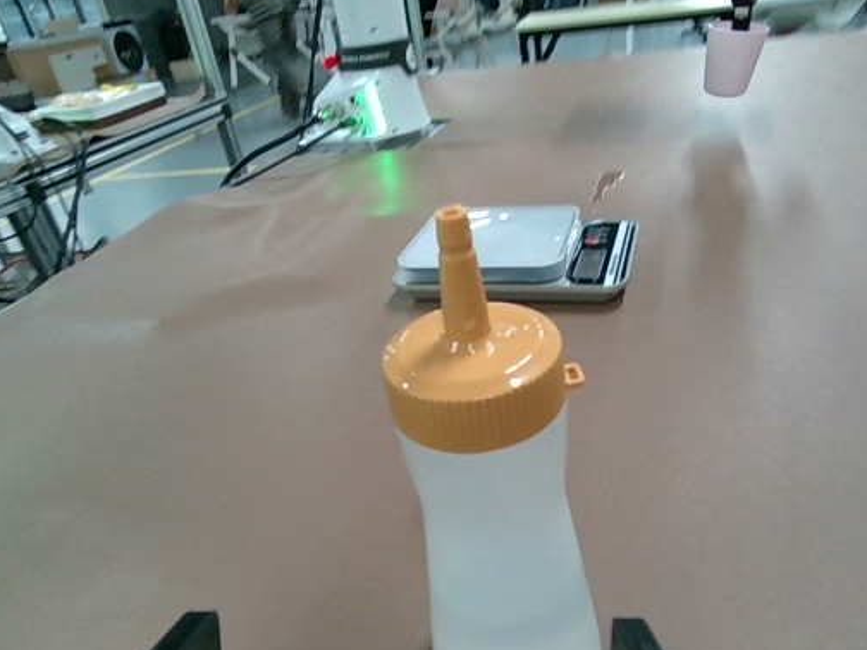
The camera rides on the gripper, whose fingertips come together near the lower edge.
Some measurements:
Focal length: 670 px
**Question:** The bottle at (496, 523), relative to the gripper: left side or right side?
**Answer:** right

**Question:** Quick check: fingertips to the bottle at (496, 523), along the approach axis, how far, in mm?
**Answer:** about 39mm

